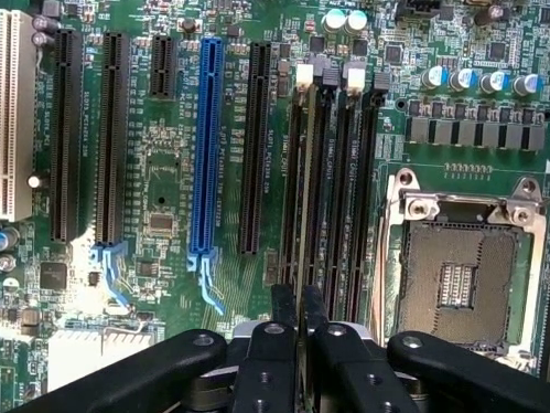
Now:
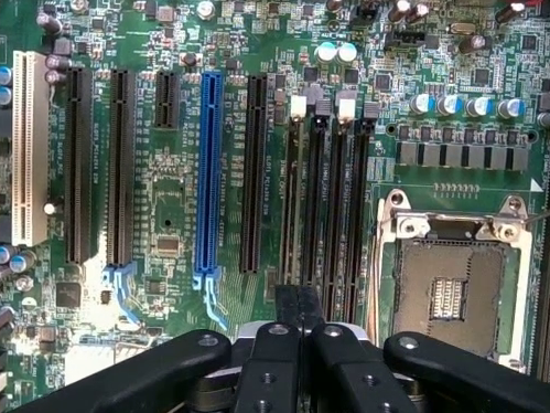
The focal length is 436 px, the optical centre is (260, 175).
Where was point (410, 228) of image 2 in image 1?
[419, 209]
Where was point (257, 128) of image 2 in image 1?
[259, 100]
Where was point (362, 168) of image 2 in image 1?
[369, 145]
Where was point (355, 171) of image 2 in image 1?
[362, 148]
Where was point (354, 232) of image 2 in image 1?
[360, 213]
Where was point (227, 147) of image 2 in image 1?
[227, 120]
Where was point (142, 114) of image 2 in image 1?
[136, 83]
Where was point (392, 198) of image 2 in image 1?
[401, 177]
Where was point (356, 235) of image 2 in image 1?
[362, 216]
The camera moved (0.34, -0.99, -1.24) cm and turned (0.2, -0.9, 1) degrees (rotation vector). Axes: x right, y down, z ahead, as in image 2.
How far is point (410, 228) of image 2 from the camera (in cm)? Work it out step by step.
Match in image 1: (419, 209)
Lens distortion: small
With the camera's turn undone = (419, 209) rotated by (-0.2, 0.9, -1) degrees = (427, 208)
Shift in y = 208 - 228 = -20 px
Pixels from centre = 208 - 175 = 33 px
Depth = (focal length * move down - pixels from centre * move ahead) / shift = (436 * (-0.99) - 33 * (-1.24)) / (-20) = (-431.64 - (-40.92)) / (-20) = -390.72 / (-20) = 19.5 cm
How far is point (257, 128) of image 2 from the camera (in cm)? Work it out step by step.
Match in image 1: (259, 100)
Lens distortion: small
With the camera's turn undone = (259, 100) rotated by (-0.2, 0.9, -1) degrees = (265, 102)
Shift in y = 102 - 128 = -26 px
Pixels from centre = 102 - 175 = -73 px
Depth = (focal length * move down - pixels from centre * move ahead) / shift = (436 * (-0.99) - (-73) * (-1.24)) / (-26) = (-431.64 - 90.52) / (-26) = -522.16 / (-26) = 20.1 cm
